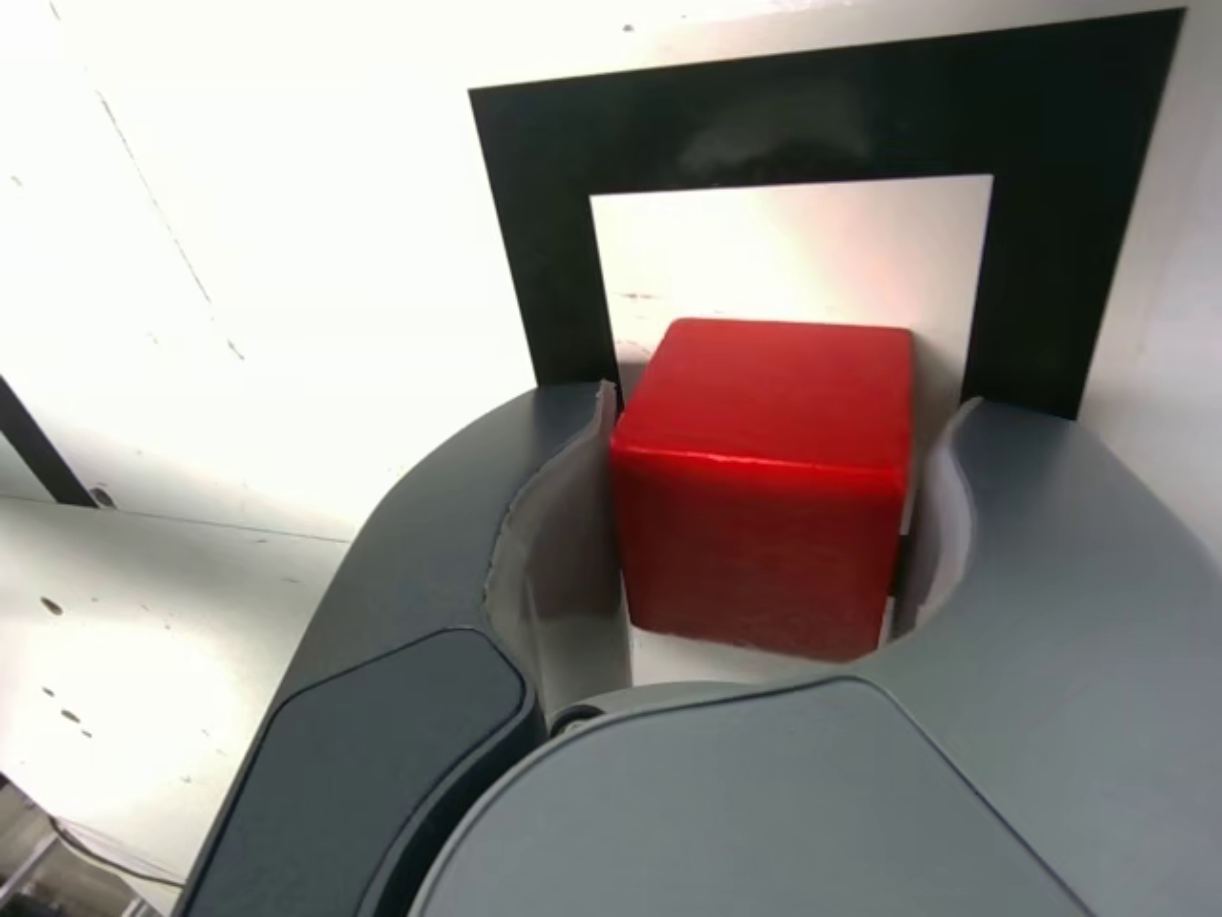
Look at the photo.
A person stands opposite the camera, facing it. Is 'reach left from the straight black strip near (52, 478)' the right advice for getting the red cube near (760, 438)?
yes
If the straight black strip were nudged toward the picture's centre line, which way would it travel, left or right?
right
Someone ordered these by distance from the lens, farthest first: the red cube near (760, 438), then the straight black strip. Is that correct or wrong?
wrong
